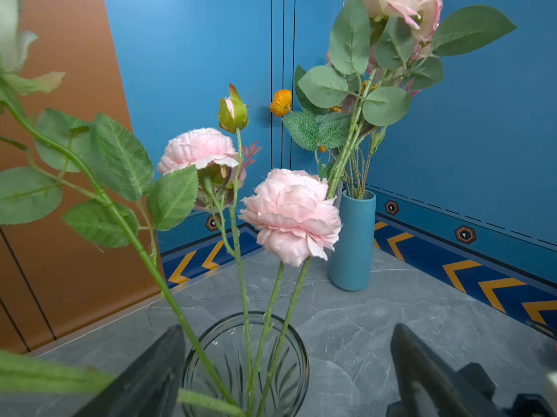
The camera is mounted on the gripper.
Query: What's the fingertip-to-target distance if the target is the green stem at <281, 336>? Report lengths in cm. Roughly is fine.
Result: 13
